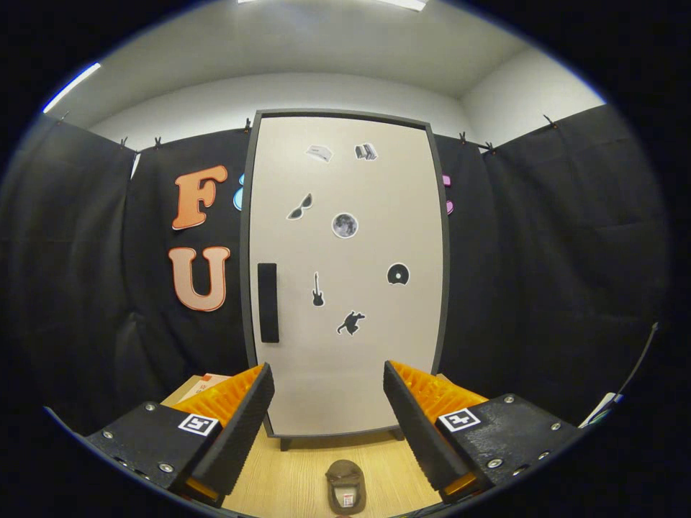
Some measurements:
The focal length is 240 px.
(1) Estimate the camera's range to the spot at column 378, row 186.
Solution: 33.3 cm or so.
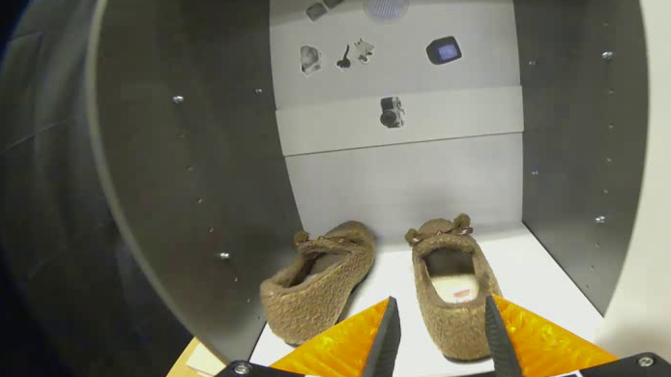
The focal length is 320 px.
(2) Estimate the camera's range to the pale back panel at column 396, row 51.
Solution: 37.7 cm or so.
